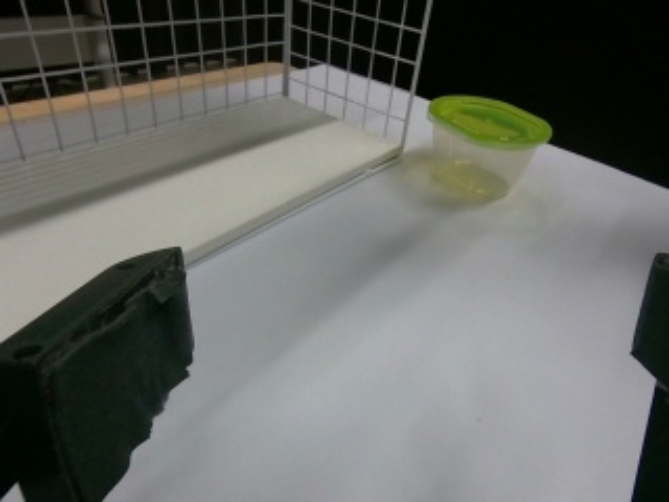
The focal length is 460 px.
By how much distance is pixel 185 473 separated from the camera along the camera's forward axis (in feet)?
0.601

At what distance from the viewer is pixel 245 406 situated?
0.209 meters

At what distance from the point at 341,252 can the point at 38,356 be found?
255 millimetres

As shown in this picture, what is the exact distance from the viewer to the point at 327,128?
440 millimetres

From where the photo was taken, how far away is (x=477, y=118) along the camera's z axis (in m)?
0.388

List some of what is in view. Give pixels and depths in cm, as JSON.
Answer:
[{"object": "small green-lidded tub", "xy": [483, 149], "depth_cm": 34.8}]

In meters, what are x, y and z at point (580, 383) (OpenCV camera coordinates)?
(0.133, 0.072, 0.235)

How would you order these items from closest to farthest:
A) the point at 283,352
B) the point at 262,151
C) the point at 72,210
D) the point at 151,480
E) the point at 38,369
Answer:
the point at 38,369 → the point at 151,480 → the point at 283,352 → the point at 72,210 → the point at 262,151

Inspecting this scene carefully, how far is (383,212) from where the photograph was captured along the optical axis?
35.6 cm

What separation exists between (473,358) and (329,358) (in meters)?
0.079

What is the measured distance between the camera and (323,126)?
0.442 meters

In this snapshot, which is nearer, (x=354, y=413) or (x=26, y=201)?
(x=354, y=413)

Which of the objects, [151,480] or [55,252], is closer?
[151,480]

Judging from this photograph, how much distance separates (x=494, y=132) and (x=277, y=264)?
21.6 centimetres

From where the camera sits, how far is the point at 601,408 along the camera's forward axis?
22.3 centimetres

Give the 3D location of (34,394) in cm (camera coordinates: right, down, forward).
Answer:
(-3.6, 1.7, 5.8)

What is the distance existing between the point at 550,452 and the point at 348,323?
0.120 meters

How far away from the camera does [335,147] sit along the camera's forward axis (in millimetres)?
408
